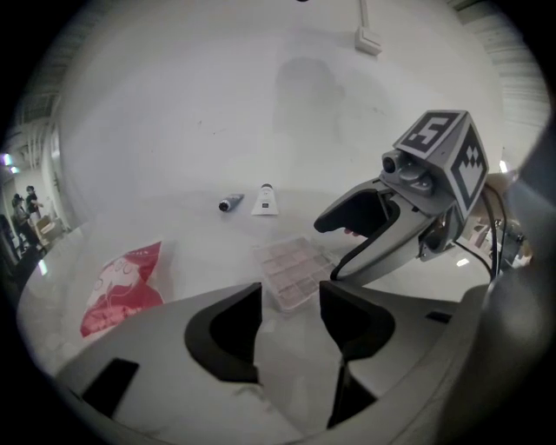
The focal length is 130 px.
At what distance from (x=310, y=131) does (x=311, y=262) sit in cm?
36.3

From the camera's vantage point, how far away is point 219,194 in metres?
0.338

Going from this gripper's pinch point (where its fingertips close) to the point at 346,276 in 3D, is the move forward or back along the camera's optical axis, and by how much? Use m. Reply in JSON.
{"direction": "back", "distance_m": 0.025}

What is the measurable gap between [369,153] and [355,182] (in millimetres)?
110

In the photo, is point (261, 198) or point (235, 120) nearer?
point (261, 198)

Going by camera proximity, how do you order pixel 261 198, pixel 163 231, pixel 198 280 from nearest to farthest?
1. pixel 198 280
2. pixel 163 231
3. pixel 261 198

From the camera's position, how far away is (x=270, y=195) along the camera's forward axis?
28.1 centimetres

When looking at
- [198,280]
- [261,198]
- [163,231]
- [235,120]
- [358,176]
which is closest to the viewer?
[198,280]

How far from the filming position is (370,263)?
78 millimetres

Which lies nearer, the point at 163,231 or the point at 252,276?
the point at 252,276

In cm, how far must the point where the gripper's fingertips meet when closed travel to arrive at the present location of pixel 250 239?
8.5

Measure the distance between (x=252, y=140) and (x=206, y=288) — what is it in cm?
38.6

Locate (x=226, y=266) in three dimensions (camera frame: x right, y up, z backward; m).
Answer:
(-0.058, -0.047, -0.124)

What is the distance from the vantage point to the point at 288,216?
244 mm

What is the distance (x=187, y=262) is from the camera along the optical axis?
0.118m

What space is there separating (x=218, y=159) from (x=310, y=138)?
11.29 inches

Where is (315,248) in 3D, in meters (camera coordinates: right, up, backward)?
(0.043, -0.037, -0.168)

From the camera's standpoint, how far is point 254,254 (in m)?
0.146

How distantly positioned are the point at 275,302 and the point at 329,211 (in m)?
0.127

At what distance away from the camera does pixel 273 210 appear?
246 mm

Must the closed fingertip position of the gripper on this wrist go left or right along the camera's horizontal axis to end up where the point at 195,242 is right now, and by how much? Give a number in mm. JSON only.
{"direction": "left", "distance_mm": 123}

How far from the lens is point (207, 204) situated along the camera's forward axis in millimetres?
267

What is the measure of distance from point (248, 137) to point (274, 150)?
0.087 m

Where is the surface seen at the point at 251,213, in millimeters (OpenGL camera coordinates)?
(-59, 14, -238)

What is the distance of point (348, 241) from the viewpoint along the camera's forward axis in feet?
0.625

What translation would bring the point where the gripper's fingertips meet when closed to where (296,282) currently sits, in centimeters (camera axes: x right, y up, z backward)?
(0.5, -0.6, -0.8)

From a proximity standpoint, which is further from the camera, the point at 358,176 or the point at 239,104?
the point at 358,176
